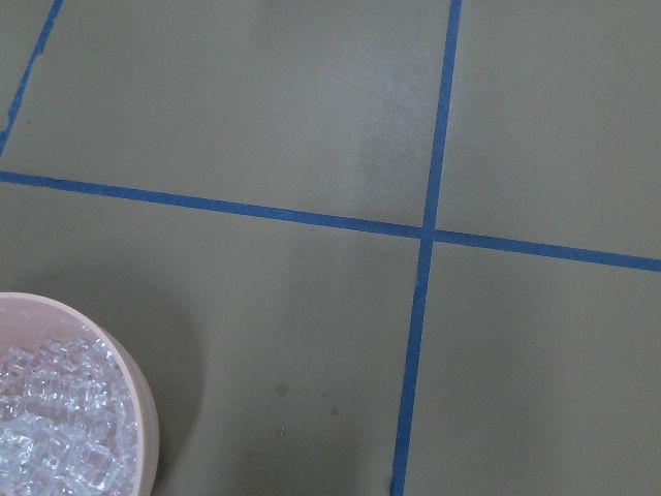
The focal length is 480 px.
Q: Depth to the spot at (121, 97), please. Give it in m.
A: 0.456
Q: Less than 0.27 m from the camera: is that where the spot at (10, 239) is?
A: no
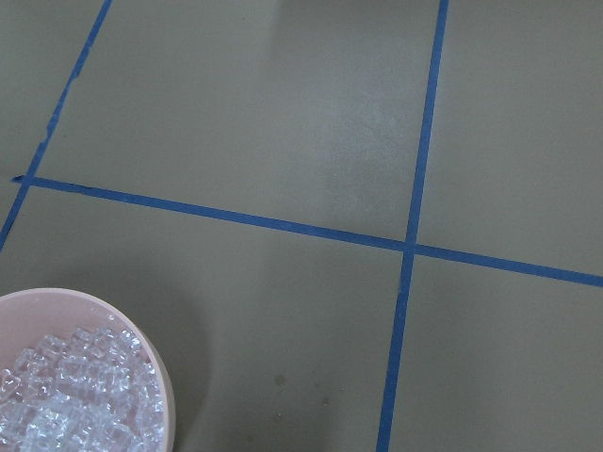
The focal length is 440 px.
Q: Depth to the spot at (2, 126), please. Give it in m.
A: 0.487
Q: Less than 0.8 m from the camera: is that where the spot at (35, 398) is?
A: yes
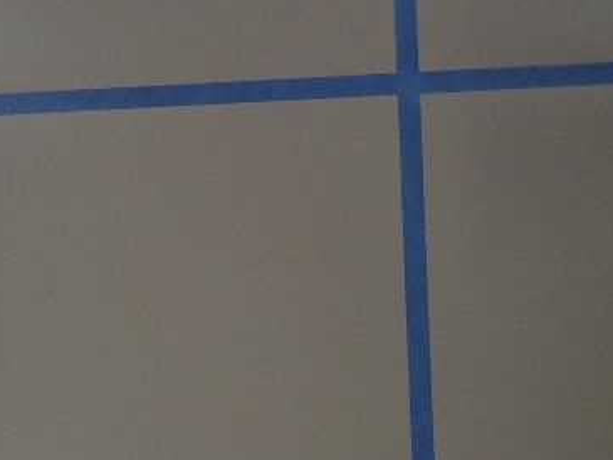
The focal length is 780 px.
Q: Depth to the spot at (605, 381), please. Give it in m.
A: 0.352
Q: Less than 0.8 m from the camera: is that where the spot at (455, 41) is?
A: yes
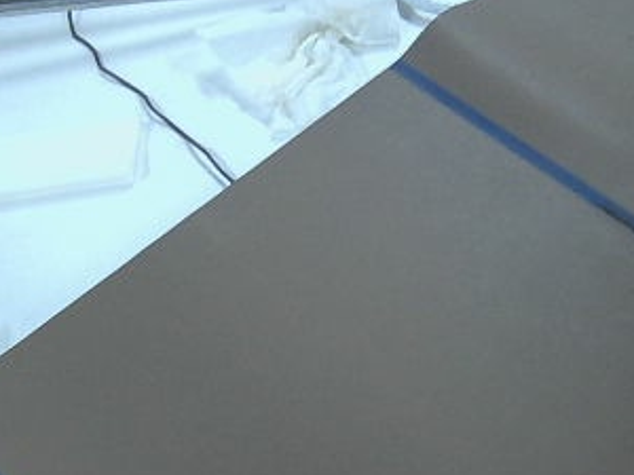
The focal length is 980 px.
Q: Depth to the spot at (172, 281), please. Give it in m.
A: 0.661
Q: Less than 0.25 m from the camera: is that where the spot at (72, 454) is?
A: no
